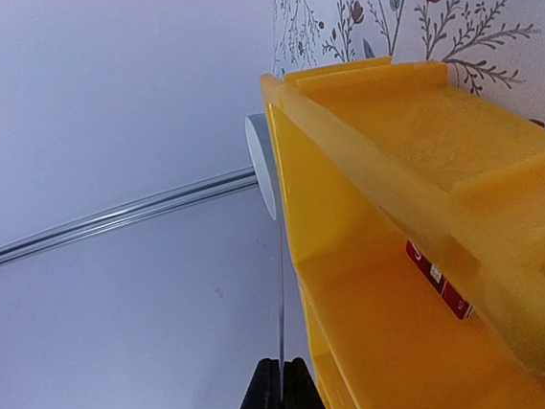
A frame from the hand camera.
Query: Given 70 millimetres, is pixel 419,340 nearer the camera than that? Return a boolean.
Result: False
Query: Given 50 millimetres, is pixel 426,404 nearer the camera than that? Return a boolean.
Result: False
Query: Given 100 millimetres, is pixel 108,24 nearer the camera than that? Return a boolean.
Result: False
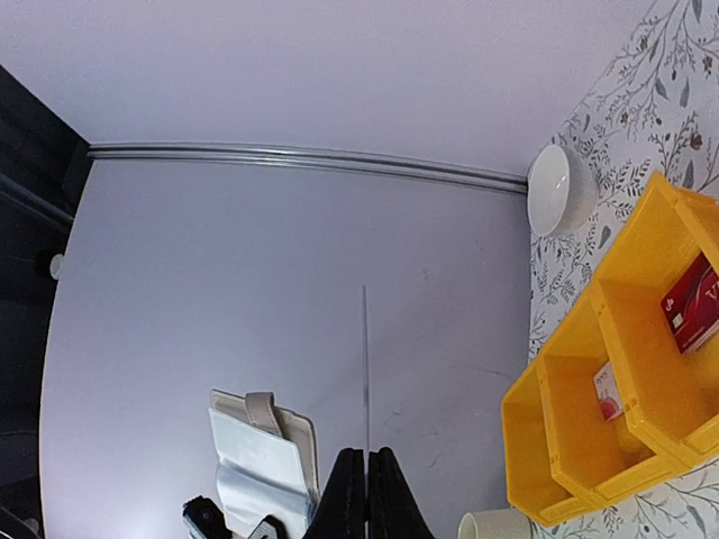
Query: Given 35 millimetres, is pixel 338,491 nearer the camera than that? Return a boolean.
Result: False
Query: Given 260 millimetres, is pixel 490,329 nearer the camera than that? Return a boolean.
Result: False
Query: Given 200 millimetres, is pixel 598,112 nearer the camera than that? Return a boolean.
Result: False
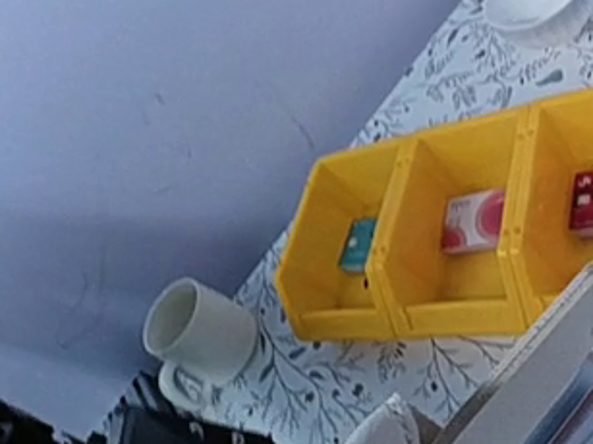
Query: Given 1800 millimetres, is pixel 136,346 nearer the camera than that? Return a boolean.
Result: True
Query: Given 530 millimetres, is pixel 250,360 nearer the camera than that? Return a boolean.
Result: False
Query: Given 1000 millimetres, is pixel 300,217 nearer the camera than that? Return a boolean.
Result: True
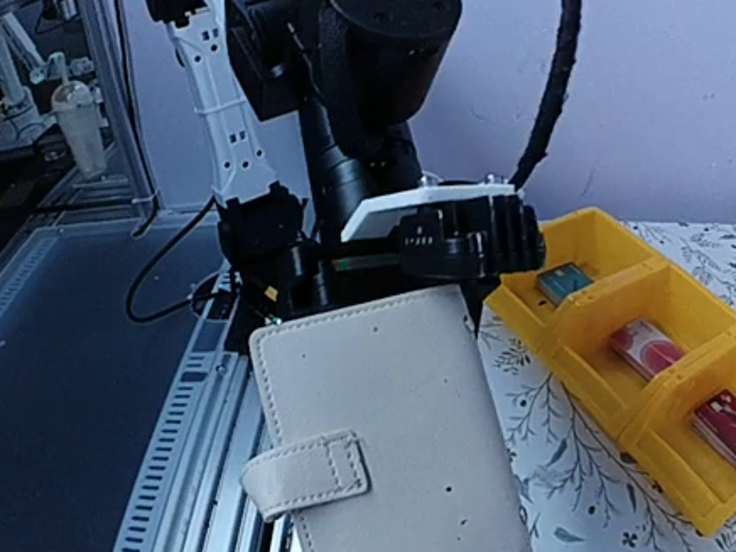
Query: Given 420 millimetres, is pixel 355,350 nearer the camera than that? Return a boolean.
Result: True
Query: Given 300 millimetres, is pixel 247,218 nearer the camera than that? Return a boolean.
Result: False
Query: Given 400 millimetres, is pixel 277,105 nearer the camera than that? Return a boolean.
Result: True
